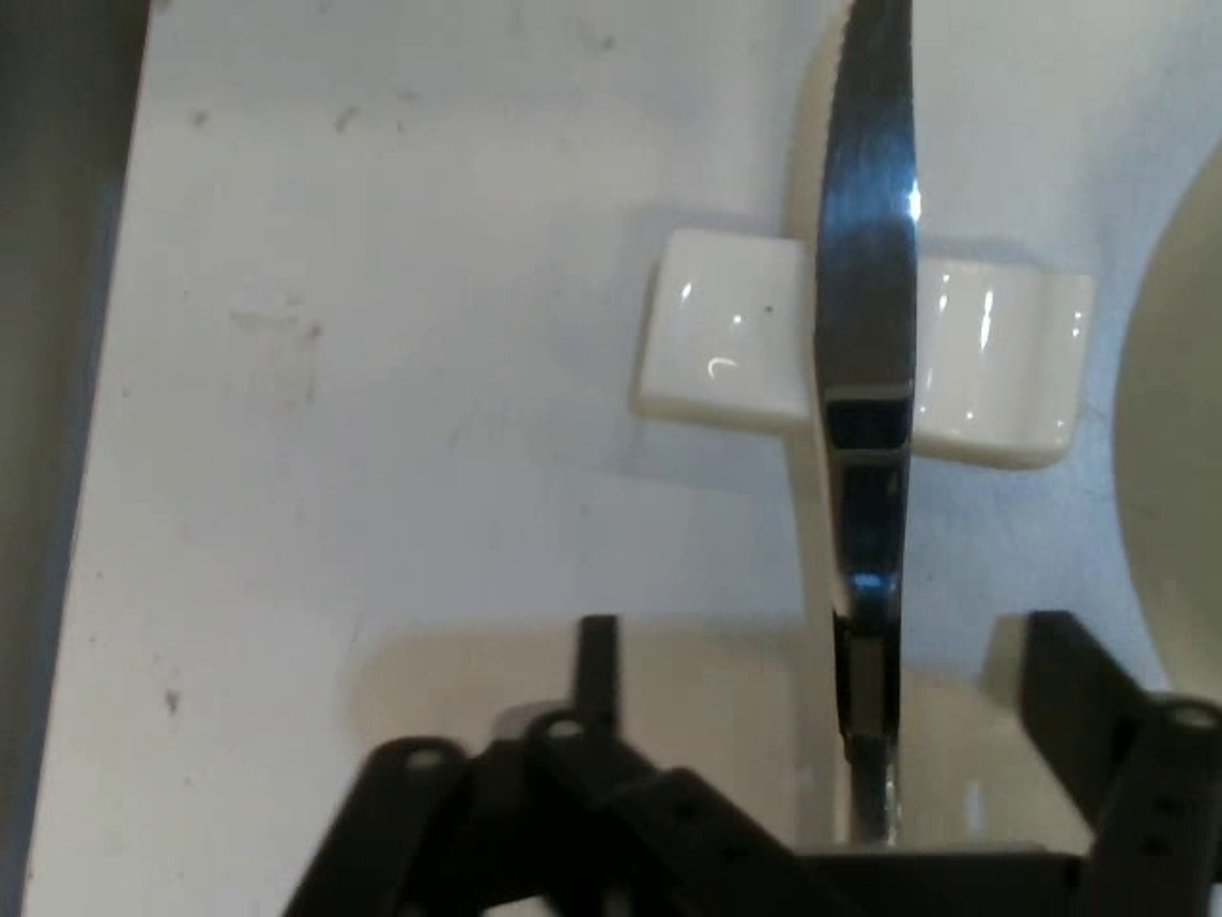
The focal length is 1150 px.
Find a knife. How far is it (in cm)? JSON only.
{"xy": [871, 365], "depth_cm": 18.1}
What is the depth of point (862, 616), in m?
0.191
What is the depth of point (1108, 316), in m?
0.204
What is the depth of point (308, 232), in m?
0.232
